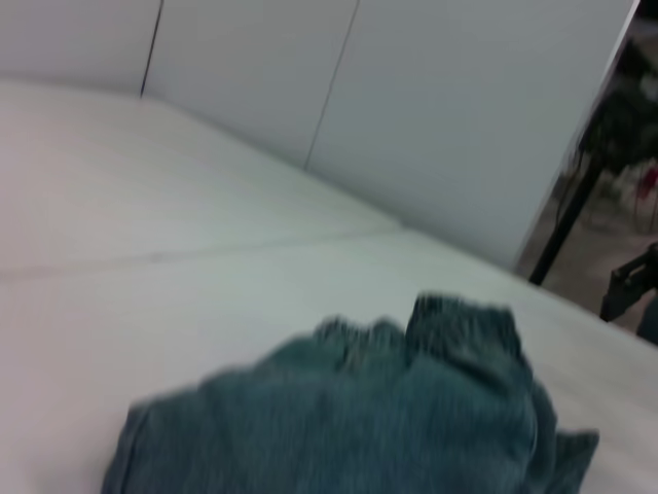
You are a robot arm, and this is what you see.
Give me the depth of the point at (318, 325). [mm]
=> 511
Which one is more in the foreground, the point at (285, 292) or the point at (501, 91)?
=> point at (285, 292)
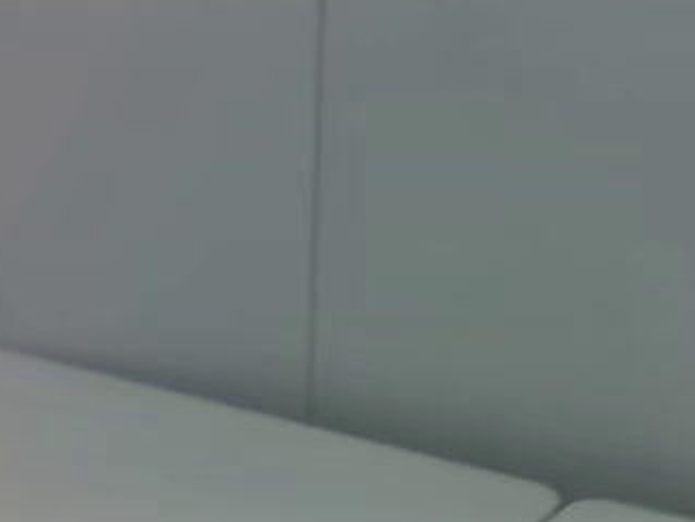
Give me the depth of the point at (615, 89). [mm]
=> 863
Which one is more in the foreground, the point at (559, 222) or the point at (137, 219)?
=> point at (559, 222)
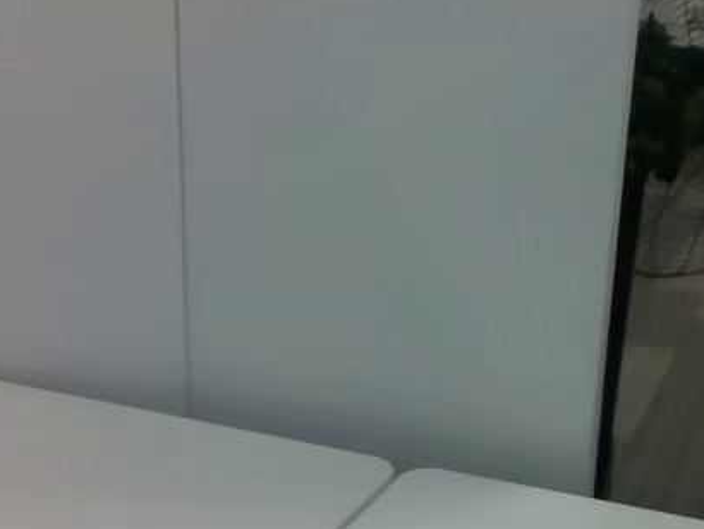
Give me the depth of the point at (210, 297). [mm]
=> 946
Which one is more in the foreground, the point at (162, 277) or the point at (461, 100)?
=> point at (461, 100)
